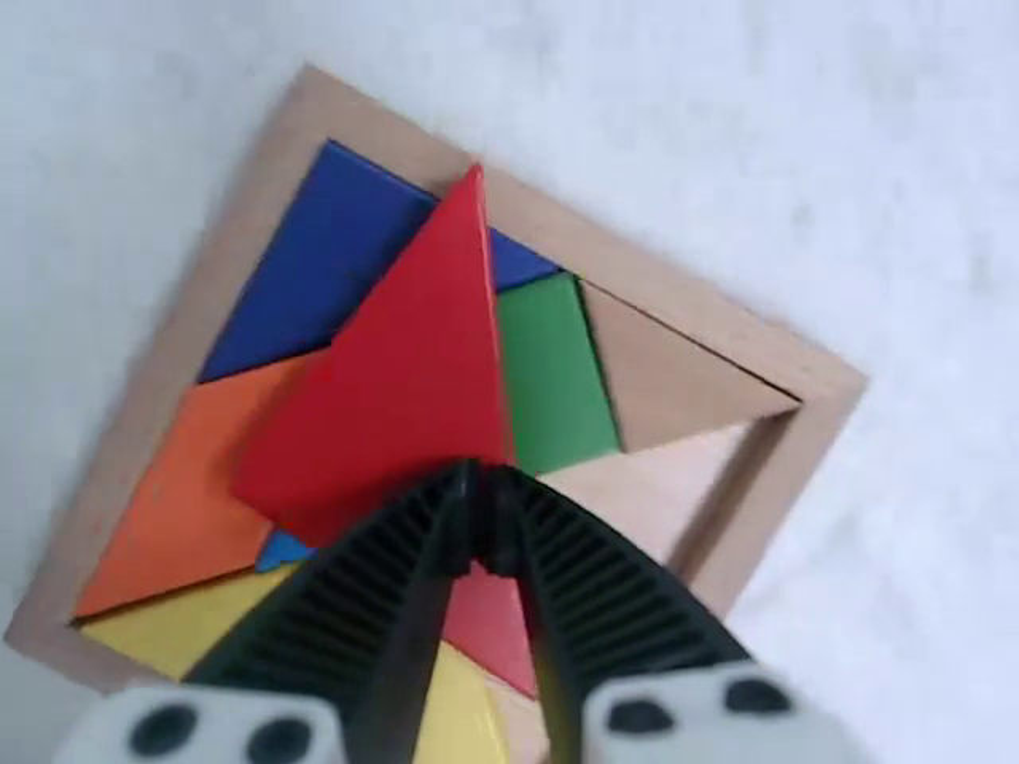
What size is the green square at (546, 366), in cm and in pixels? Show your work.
Actual size ≈ 3.5 cm
Endpoints: (526, 284), (571, 464)
Size in the image = sqrt((571 - 526)^2 + (464 - 284)^2) = 186 px
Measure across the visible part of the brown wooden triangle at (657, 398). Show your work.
Actual size ≈ 2.4 cm
Endpoints: (628, 451), (691, 340)
Size in the image = sqrt((691 - 628)^2 + (451 - 340)^2) = 128 px
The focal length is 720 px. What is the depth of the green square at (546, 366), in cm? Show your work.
Distance from the camera = focal length * actual size / size in the image = 720 * 3.5 / 186 = 13.5 cm
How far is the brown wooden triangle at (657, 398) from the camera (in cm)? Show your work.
Distance from the camera = focal length * actual size / size in the image = 720 * 2.4 / 128 = 13.5 cm
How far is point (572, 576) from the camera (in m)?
0.10
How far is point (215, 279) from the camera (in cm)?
13.3
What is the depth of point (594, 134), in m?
0.14
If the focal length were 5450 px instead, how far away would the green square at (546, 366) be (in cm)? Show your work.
Distance from the camera = focal length * actual size / size in the image = 5450 * 3.5 / 186 = 102.6 cm
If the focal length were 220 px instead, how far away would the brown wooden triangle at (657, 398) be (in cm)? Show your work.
Distance from the camera = focal length * actual size / size in the image = 220 * 2.4 / 128 = 4.1 cm
